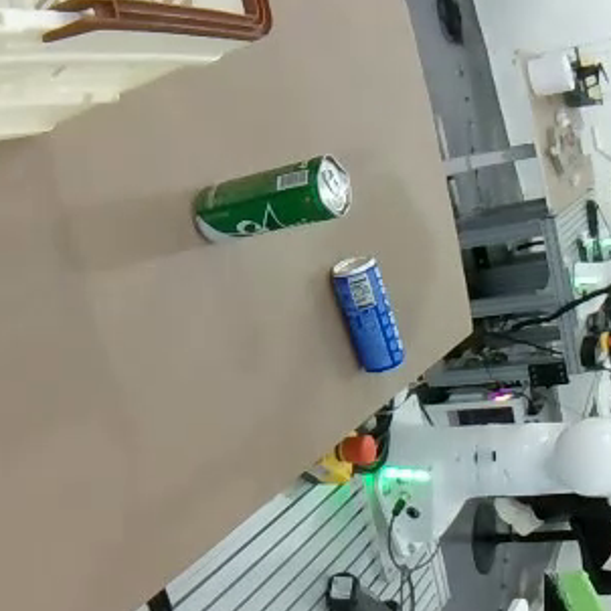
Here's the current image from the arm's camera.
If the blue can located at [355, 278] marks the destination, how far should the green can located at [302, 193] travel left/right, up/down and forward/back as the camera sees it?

5.3 centimeters to the right; 3.1 centimeters down; 24.1 centimeters forward

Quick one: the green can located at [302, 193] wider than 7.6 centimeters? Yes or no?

no

